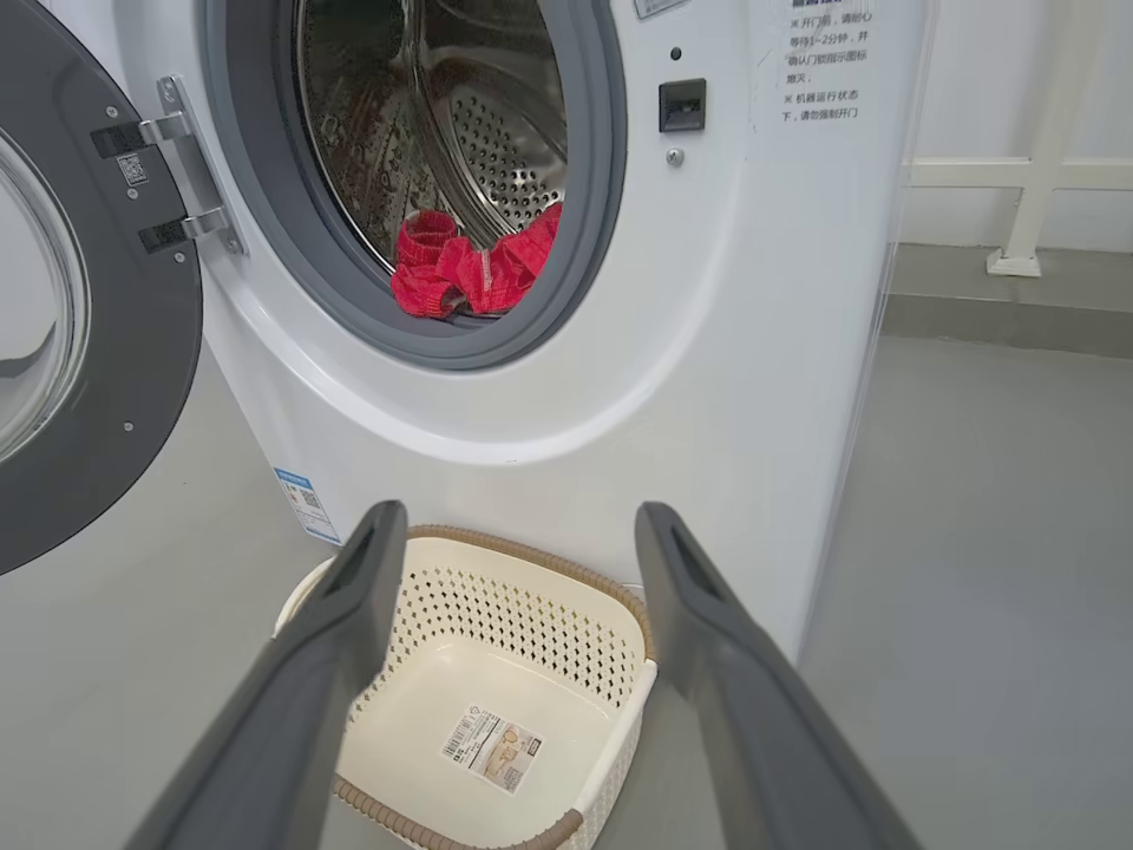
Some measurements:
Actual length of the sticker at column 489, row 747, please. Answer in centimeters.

7.5 centimeters

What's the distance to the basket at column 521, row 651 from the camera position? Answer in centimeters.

57.2 centimeters

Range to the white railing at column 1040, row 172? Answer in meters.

0.826 meters

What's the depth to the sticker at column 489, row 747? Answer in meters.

0.504 meters

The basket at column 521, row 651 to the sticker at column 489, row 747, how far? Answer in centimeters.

9.5 centimeters

